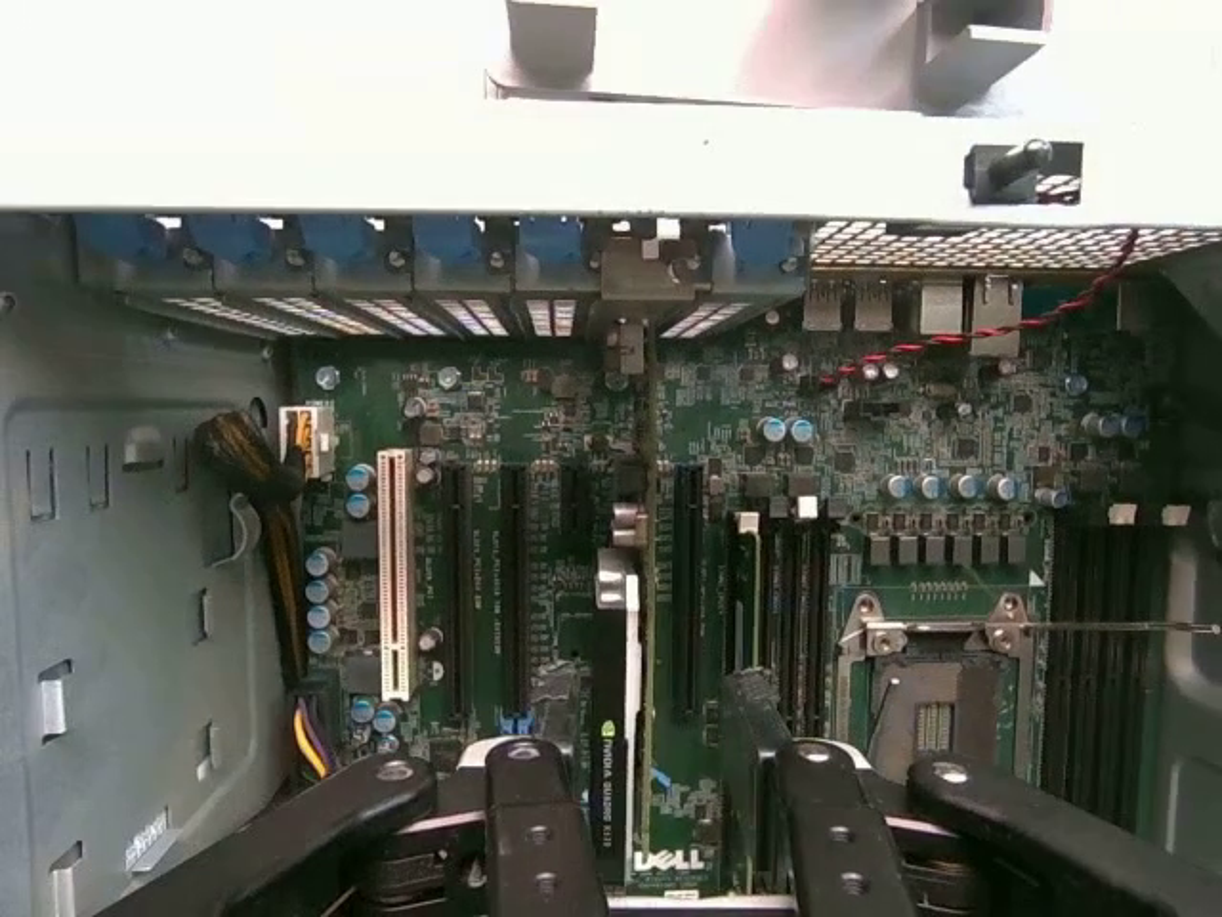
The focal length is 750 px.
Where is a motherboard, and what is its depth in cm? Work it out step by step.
Pixel: (558, 539)
Endpoints: (310, 622), (1056, 581)
Apparent size = √((1056 − 310)² + (622 − 581)²) = 747 px
Actual size ≈ 27.4 cm
Distance = focal length × actual size ÷ apparent size = 750 × 27.4 ÷ 747 = 27.5 cm
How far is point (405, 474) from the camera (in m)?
0.255
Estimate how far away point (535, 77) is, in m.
0.273
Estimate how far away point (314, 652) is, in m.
0.260
